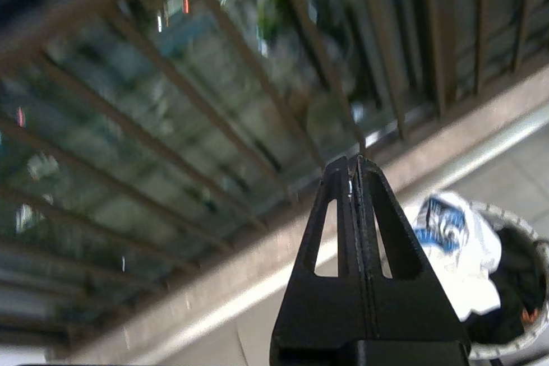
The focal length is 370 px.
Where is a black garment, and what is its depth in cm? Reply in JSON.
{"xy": [518, 276], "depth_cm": 88.1}
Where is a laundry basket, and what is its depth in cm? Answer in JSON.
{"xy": [501, 217], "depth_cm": 96.3}
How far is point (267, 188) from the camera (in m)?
1.077
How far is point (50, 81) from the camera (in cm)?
61.1
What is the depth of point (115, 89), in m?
0.666
